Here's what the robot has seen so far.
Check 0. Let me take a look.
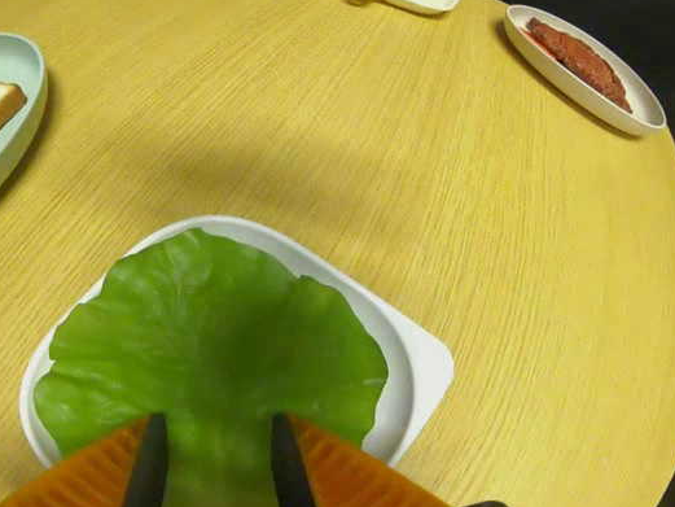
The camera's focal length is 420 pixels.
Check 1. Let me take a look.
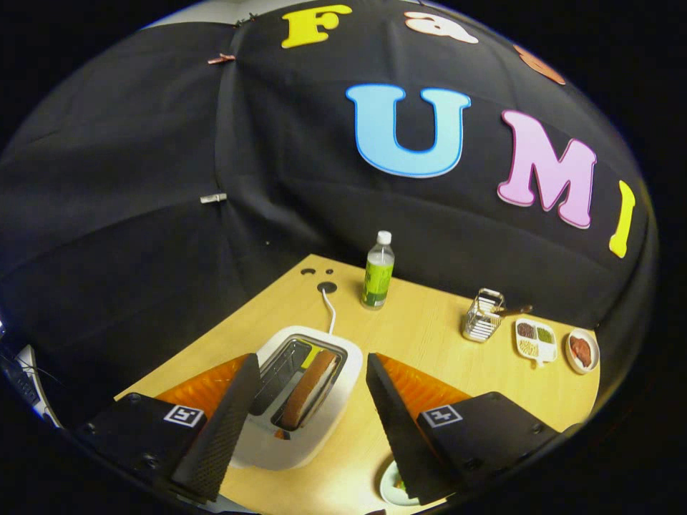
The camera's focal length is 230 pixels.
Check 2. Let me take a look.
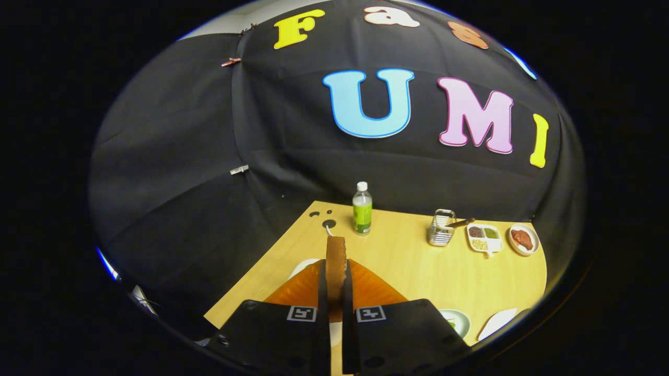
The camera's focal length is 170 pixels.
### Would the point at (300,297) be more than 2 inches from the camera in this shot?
Yes.

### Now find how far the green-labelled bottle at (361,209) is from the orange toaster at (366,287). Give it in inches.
~17.7 inches.

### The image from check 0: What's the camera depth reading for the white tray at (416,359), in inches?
~6.9 inches.

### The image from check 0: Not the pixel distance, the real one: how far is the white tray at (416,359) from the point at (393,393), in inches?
~0.8 inches.

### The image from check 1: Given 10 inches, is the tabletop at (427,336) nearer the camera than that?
No.

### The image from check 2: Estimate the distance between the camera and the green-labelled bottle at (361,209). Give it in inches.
~21.3 inches.

